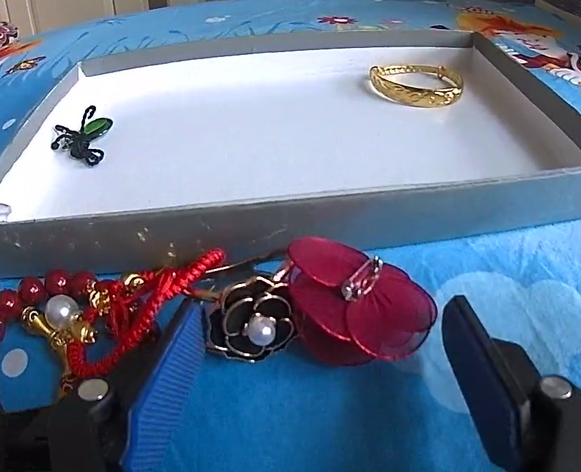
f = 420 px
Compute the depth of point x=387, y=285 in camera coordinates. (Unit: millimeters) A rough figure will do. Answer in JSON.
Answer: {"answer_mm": 124}
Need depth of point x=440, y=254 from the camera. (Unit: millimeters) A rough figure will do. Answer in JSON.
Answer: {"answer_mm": 161}
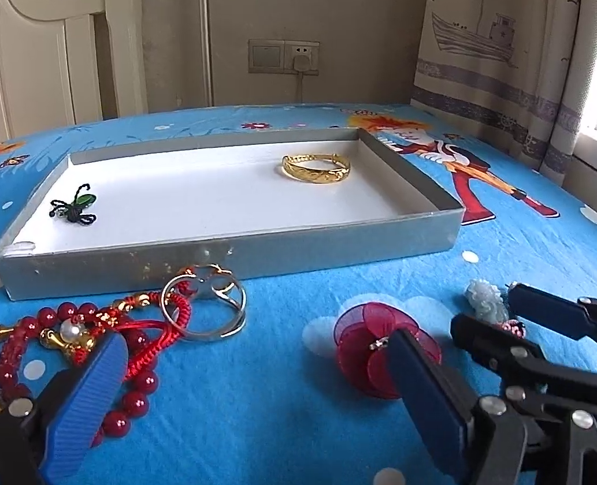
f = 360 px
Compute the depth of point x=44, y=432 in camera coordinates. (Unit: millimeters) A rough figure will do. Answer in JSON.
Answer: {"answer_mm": 55}
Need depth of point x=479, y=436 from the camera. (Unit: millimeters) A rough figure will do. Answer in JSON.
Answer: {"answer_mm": 67}
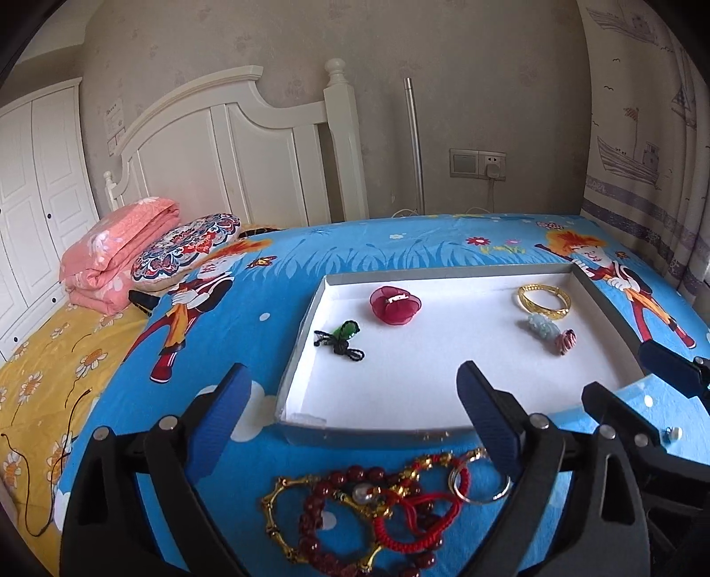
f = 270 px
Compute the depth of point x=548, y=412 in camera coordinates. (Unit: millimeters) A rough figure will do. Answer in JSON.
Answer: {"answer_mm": 146}
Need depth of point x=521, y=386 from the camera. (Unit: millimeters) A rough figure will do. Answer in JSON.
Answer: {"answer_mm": 172}
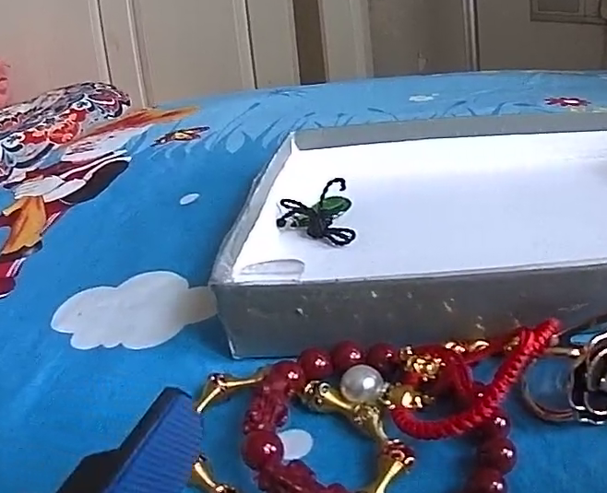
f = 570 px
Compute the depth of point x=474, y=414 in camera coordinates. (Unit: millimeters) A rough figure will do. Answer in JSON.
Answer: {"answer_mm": 138}
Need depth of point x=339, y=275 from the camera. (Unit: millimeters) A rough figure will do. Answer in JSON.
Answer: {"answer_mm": 249}
